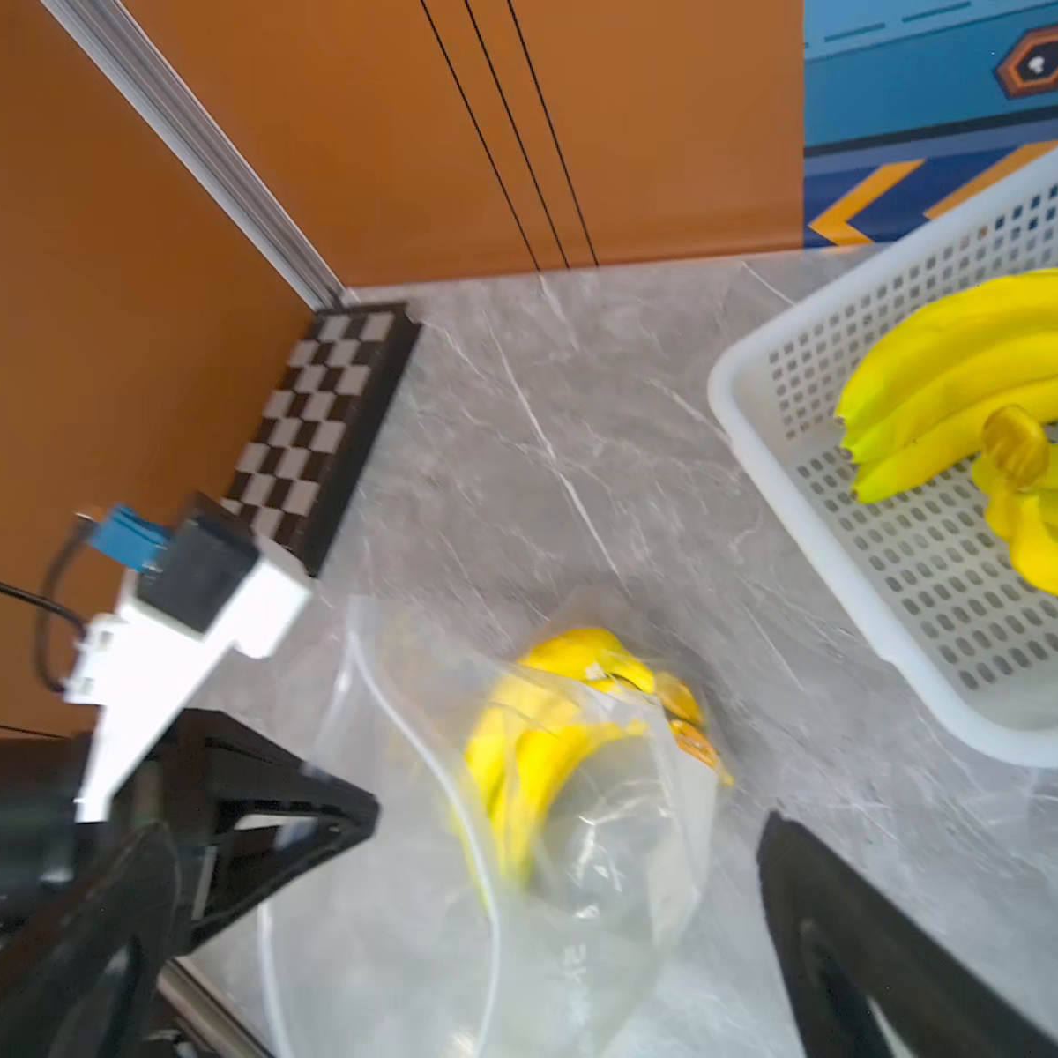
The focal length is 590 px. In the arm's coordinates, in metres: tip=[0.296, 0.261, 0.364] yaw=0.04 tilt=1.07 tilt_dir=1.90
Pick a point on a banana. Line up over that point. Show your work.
Banana: at (1054, 299)
Spot straight below the gripper: (735, 883)
Gap right in the picture ~ 0.235 m
Gap up in the picture ~ 0.265 m
Picture right, in the arm's axes = (cos(yaw), sin(yaw)) = (cos(0.04), sin(0.04)) = (0.999, 0.040)
Picture up, in the arm's axes = (-sin(yaw), cos(yaw)) = (-0.040, 0.999)
Move = gap right * picture right + gap up * picture up = 0.235 * (0.999, 0.040) + 0.265 * (-0.040, 0.999) = (0.224, 0.274) m
Goal = tip + move = (0.296, 0.261) + (0.224, 0.274) = (0.520, 0.535) m
Distance to move = sqrt(0.224**2 + 0.274**2) = 0.354 m
Lined up before the move (within 0.02 m)? 0.354 >= 0.02, so no
